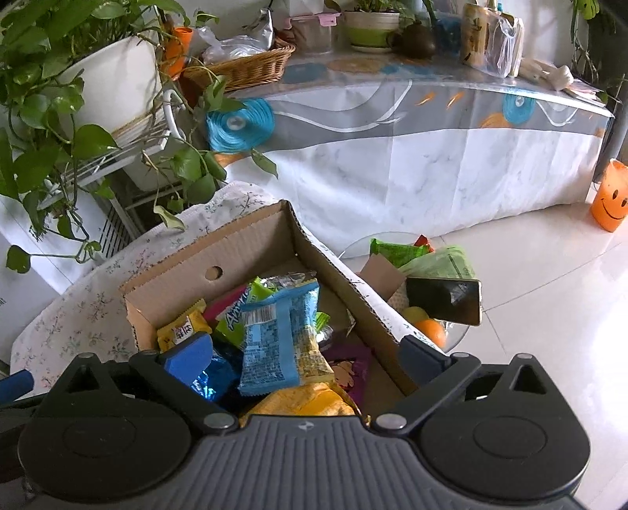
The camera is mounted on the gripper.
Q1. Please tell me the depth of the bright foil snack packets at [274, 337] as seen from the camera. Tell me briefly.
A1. Roughly 8.0 in.

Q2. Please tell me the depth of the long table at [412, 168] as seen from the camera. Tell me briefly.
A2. Roughly 20.8 in.

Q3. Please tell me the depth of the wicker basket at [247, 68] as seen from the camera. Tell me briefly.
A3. Roughly 15.1 in.

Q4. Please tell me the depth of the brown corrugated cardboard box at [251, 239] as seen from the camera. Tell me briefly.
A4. Roughly 11.5 in.

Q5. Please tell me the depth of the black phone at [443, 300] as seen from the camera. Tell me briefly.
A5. Roughly 17.7 in.

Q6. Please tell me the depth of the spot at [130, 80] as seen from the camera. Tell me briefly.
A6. Roughly 10.8 in.

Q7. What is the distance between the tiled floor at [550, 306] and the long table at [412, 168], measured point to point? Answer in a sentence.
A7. I'd say 19.7 in.

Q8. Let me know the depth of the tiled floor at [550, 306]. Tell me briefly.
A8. Approximately 21.3 in.

